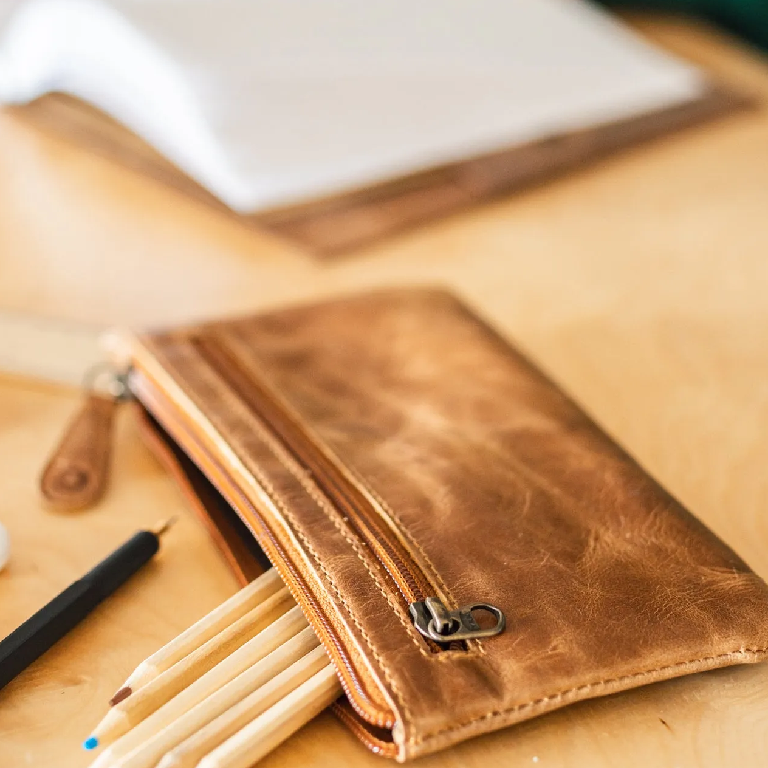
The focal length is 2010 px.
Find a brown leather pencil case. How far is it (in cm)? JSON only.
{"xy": [443, 517], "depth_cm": 48.7}
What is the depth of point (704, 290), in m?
0.66
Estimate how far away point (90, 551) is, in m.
0.51
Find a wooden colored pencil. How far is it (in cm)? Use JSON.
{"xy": [191, 721], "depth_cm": 44.2}
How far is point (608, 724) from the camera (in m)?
0.46
